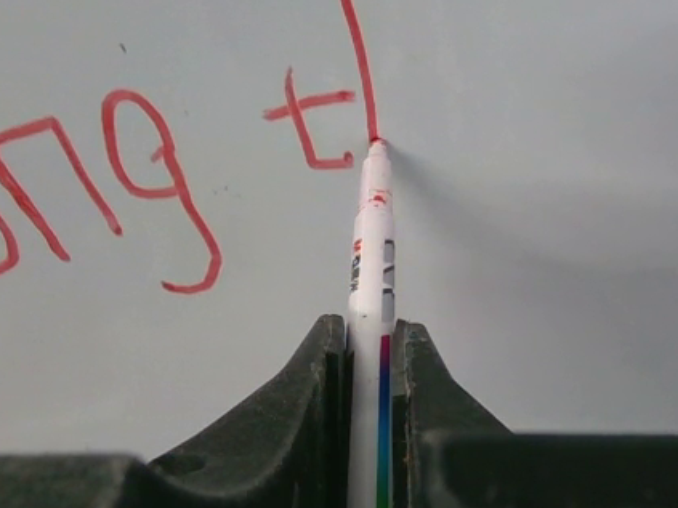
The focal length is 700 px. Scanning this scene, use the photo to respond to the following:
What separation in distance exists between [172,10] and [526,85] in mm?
90

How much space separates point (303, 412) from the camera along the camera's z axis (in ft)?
0.318

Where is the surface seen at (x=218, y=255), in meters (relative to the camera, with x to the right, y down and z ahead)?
(-0.035, 0.000, 0.209)

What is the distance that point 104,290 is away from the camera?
0.215 m

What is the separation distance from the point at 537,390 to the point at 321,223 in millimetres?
115

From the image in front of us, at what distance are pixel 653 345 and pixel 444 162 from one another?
0.121 metres

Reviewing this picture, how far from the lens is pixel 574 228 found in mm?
211

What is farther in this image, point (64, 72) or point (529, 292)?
point (529, 292)

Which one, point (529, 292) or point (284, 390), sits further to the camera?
point (529, 292)

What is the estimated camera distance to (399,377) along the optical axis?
0.112 meters

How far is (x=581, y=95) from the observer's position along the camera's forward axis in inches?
7.17

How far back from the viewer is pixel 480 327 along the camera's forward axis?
235mm

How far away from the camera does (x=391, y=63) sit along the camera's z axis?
0.572 feet

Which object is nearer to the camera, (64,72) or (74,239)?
(64,72)

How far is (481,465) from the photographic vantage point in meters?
0.034

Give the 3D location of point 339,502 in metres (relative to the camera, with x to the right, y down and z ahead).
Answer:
(0.000, 0.039, 0.109)

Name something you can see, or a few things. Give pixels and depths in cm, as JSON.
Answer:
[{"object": "red handwritten marker lettering", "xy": [23, 196], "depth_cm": 19.4}]

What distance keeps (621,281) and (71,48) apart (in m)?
0.178
